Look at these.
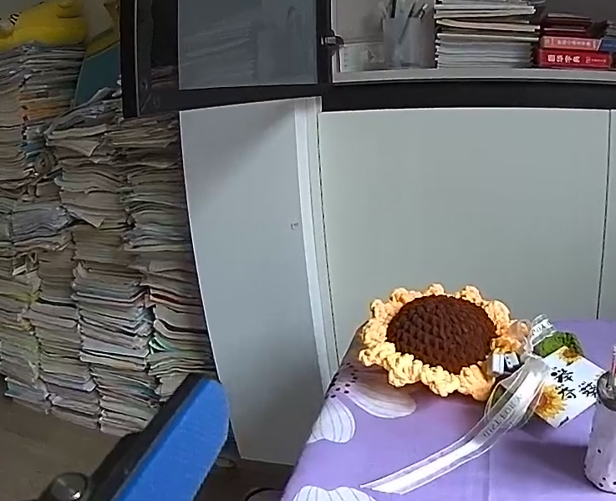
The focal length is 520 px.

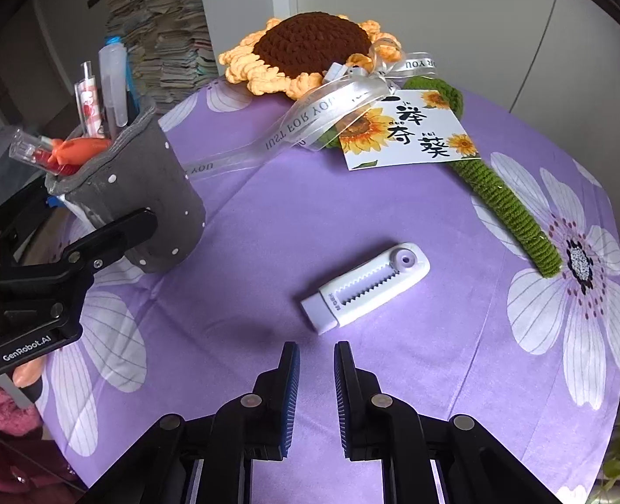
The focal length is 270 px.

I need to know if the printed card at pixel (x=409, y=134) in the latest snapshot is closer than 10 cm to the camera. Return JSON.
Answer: {"result": false}
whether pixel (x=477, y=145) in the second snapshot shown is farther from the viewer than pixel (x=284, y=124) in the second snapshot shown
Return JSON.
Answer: {"result": true}
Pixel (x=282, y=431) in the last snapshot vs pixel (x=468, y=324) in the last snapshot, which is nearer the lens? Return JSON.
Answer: {"result": "pixel (x=282, y=431) in the last snapshot"}
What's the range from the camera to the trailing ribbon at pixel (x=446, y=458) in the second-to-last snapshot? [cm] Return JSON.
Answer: {"result_cm": 46.0}
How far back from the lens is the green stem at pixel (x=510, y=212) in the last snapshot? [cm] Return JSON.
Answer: {"result_cm": 16.2}
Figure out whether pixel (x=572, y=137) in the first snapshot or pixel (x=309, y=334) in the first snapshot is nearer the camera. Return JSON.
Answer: {"result": "pixel (x=572, y=137) in the first snapshot"}
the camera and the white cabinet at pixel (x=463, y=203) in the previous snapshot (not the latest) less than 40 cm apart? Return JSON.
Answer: {"result": false}
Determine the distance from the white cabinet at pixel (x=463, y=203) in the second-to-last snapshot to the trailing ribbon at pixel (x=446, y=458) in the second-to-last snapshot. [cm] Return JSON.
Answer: {"result_cm": 52.9}
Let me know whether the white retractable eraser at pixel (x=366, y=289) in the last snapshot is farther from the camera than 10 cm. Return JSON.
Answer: {"result": true}
